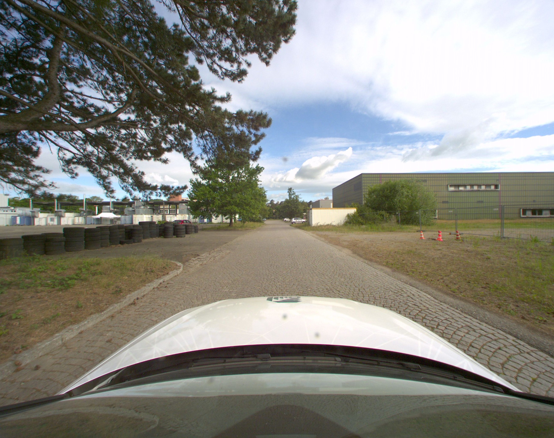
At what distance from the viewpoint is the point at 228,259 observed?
789 centimetres

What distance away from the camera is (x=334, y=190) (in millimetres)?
63885

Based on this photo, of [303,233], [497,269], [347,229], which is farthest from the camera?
[347,229]

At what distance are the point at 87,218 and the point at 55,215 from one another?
16.4 metres

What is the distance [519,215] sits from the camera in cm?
4333

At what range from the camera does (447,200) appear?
42.9 m

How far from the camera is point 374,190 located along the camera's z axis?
32440mm

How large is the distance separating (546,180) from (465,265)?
6286 centimetres

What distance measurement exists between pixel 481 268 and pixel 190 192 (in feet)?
97.1

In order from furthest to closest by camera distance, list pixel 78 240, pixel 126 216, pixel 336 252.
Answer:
pixel 126 216, pixel 78 240, pixel 336 252

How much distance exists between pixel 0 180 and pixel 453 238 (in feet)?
63.1

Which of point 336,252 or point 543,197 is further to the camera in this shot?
point 543,197

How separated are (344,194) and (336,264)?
165 feet

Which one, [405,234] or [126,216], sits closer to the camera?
[405,234]

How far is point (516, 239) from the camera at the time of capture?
10883 mm

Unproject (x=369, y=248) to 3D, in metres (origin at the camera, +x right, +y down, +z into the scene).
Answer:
(4.40, 1.48, 10.24)

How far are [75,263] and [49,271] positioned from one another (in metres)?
1.04

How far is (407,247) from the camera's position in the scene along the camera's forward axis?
32.5 ft

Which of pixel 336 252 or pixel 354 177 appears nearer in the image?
pixel 336 252

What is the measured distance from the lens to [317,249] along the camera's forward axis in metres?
9.78

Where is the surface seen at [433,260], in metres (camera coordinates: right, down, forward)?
(5.34, 1.46, 7.22)

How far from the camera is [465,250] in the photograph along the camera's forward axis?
8.85m

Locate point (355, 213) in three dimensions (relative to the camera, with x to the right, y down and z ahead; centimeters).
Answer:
(1007, -56, 2781)
